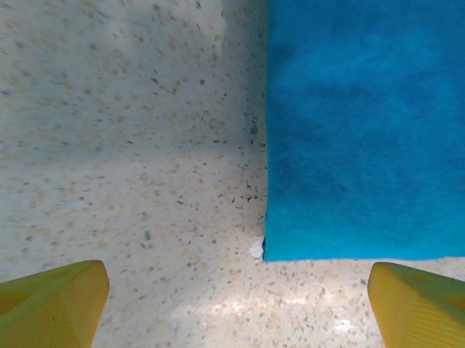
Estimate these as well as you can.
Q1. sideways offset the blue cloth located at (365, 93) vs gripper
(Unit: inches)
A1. Right: 2.5 inches

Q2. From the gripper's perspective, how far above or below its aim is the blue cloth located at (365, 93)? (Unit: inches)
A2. Up: 1.8 inches

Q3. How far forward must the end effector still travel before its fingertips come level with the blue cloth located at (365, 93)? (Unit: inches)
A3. ~3.0 inches

